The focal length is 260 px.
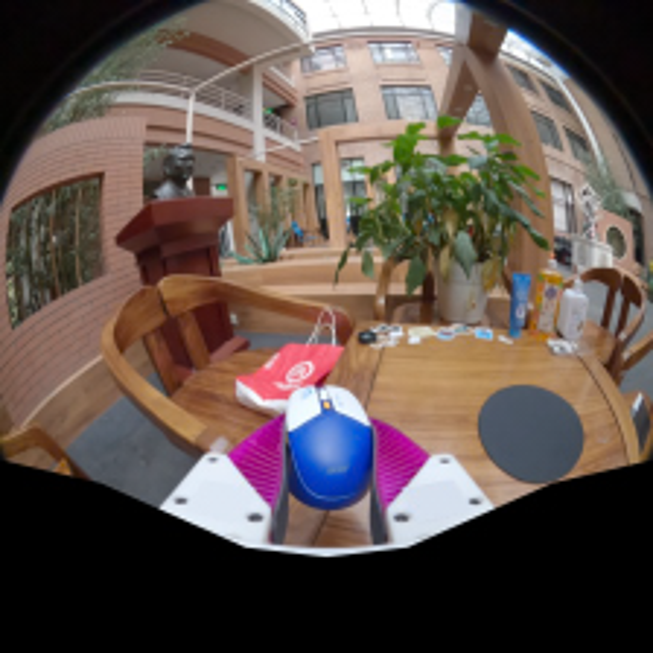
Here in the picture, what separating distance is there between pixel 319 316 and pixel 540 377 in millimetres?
675

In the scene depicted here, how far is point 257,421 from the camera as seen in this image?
0.60 metres

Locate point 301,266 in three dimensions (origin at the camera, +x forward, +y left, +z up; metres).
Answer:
(2.215, 0.223, 0.524)

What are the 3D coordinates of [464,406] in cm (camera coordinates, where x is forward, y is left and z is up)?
(34.1, -21.5, -12.6)

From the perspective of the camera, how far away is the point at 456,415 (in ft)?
1.08

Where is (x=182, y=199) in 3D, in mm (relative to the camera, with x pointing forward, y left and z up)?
(1047, 753, 657)

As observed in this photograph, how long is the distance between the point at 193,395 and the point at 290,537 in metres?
0.66

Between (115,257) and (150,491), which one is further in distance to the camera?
(115,257)

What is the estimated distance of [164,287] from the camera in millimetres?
745

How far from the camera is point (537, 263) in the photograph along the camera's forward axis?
1.21 meters

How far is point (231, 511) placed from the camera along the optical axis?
64 mm

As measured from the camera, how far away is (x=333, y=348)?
2.488 feet

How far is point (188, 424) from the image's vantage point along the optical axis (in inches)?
14.01

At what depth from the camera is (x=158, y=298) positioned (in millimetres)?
723

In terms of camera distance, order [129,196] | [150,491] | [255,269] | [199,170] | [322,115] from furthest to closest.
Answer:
[322,115] > [199,170] > [255,269] > [129,196] > [150,491]

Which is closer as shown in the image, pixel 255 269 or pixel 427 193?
pixel 427 193

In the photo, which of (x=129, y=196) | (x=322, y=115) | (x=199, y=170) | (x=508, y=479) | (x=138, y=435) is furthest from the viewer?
(x=322, y=115)

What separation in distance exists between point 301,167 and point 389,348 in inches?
359.27

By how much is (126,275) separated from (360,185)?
25.103 feet

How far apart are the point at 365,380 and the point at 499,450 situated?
0.26 m

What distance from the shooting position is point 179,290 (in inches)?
31.39

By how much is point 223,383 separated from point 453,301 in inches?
36.16

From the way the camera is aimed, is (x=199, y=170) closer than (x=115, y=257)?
No
